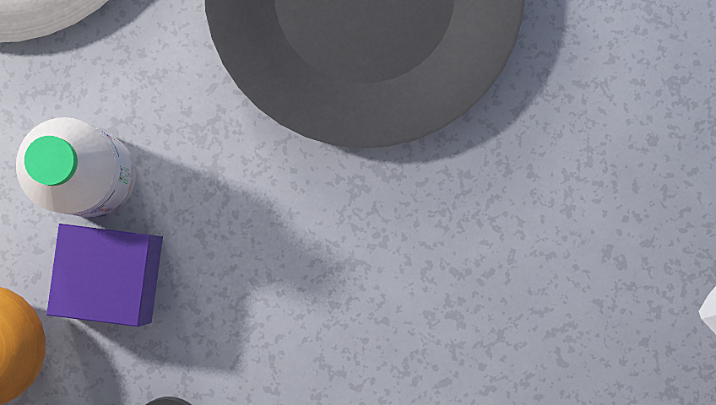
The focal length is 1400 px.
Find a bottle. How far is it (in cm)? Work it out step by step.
Position in the image: (75, 169)
Opposite edges: (55, 211), (96, 128)
Span in pixels = sqrt((96 - 55)**2 + (211 - 128)**2) = 93 px
True span ~ 5.8 cm
Depth = focal length * true span / span in pixels = 1400 * 5.8 / 93 = 87.3 cm
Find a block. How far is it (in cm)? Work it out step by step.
Position in the image: (104, 275)
Opposite edges: (52, 269), (156, 282)
Span in pixels = sqrt((156 - 52)**2 + (282 - 269)**2) = 105 px
True span ~ 7.3 cm
Depth = focal length * true span / span in pixels = 1400 * 7.3 / 105 = 97.3 cm
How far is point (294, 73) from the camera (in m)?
0.99
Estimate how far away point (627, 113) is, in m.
0.99
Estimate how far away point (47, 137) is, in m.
0.85
